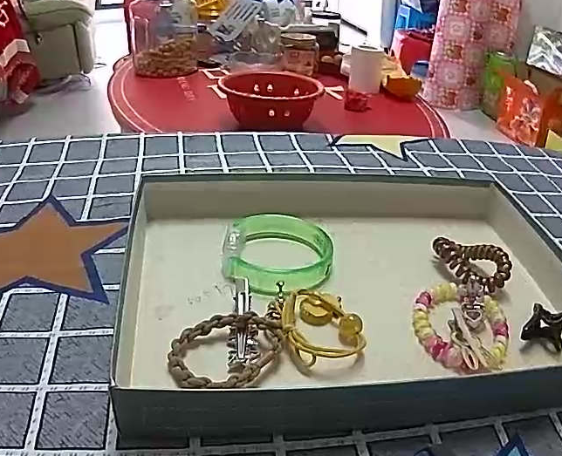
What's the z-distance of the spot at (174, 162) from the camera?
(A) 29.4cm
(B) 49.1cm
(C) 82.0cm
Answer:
(B)
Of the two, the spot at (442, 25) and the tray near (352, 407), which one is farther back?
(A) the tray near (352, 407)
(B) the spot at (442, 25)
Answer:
(B)
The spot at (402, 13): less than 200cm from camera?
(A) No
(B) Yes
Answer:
(A)
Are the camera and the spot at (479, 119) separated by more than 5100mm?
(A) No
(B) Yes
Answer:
(A)
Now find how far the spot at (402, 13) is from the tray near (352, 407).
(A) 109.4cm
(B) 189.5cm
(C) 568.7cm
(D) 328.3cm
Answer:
(D)
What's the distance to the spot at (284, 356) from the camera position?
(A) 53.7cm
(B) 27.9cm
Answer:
(B)
